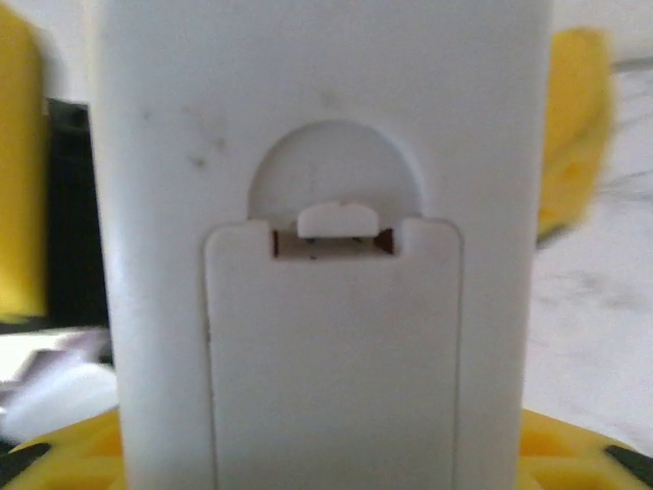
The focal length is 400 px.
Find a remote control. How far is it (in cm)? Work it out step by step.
Location: (327, 123)
Edges: (103, 245), (533, 245)
Size in pixels = 533 − 103 = 430 px
Actual size ≈ 5.3 cm
Depth = focal length × actual size ÷ size in pixels = 400 × 5.3 ÷ 430 = 4.9 cm
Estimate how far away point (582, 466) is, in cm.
6.1
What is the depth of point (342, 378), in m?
0.050
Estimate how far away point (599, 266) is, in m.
0.492
